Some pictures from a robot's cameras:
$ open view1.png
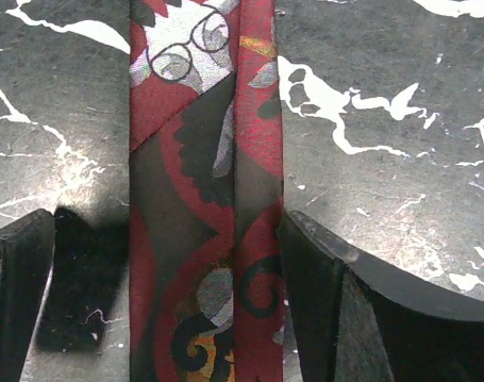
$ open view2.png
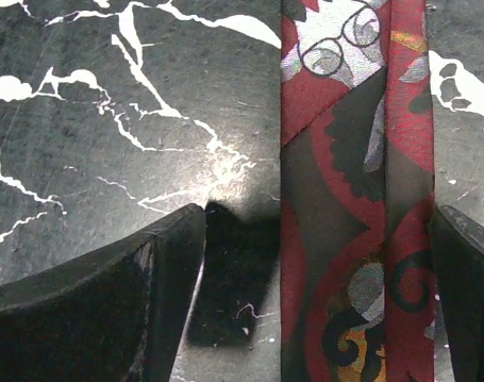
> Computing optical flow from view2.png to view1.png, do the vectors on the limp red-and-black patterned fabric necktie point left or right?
Left.
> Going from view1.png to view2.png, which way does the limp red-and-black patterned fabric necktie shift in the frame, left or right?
Right.
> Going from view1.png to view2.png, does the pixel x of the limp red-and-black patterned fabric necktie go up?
Yes.
